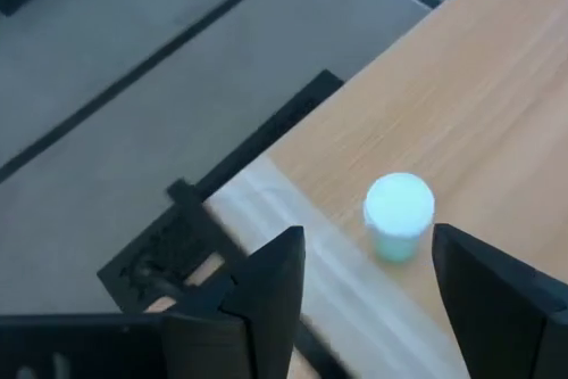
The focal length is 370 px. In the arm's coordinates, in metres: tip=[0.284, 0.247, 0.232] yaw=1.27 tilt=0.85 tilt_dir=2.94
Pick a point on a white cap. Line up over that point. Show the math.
White cap: at (400, 197)
Going straight down, the gripper lands at: (373, 296)
Error right in the picture ~ 0.013 m
Error up in the picture ~ 0.024 m
Picture right, in the arm's axes = (cos(yaw), sin(yaw)) = (cos(1.27), sin(1.27)) = (0.296, 0.955)
Picture up, in the arm's axes = (-sin(yaw), cos(yaw)) = (-0.955, 0.296)
Move = error right * picture right + error up * picture up = 0.013 * (0.296, 0.955) + 0.024 * (-0.955, 0.296) = (-0.019, 0.020) m
Target = tip + move = (0.284, 0.247) + (-0.019, 0.020) = (0.265, 0.267) m
Length of the move = sqrt((-0.019)**2 + 0.020**2) = 0.028 m
Already lined up (within 0.02 m)? 0.028 >= 0.02, so no
